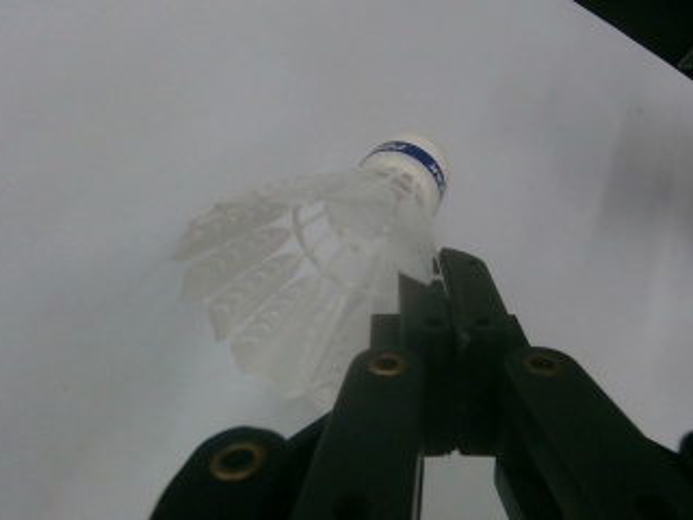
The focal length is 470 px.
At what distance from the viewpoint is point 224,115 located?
23.5 cm

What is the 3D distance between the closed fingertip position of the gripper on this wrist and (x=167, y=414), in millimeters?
114

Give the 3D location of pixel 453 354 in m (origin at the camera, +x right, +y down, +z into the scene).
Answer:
(0.019, 0.016, 0.080)

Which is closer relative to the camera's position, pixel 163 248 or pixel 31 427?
pixel 31 427

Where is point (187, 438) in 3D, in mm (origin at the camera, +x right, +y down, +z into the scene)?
(-56, 63, 171)

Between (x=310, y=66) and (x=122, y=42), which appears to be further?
(x=310, y=66)

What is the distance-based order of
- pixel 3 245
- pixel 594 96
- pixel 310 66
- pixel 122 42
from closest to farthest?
pixel 3 245 → pixel 122 42 → pixel 310 66 → pixel 594 96

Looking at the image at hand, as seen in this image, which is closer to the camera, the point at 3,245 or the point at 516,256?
the point at 3,245

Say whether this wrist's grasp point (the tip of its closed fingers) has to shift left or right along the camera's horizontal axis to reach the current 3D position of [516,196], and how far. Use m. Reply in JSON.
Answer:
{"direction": "right", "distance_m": 0.077}

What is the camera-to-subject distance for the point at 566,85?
319 millimetres

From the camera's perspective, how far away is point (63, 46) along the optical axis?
0.754 ft

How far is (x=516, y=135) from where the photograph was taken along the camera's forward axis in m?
0.284

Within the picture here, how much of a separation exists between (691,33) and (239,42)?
0.392 meters

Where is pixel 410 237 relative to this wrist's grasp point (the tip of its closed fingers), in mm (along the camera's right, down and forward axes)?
(-5, -13, 2)

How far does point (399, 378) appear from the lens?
0.070 metres

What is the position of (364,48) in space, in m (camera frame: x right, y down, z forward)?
(0.012, -0.127, 0.282)

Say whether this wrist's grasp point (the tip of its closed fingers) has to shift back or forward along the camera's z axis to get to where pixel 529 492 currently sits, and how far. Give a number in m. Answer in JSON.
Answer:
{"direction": "back", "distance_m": 0.049}

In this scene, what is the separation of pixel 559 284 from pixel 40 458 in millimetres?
233

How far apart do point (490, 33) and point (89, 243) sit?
0.284 m

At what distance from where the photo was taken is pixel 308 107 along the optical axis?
9.89 inches

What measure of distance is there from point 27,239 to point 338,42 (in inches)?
7.48

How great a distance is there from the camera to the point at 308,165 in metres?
0.235

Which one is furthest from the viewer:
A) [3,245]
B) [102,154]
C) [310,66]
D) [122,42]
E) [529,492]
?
[310,66]

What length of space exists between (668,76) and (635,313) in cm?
23.6

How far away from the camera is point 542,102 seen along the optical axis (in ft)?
0.998

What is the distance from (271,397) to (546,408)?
140 millimetres

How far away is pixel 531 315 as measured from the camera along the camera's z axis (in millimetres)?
229
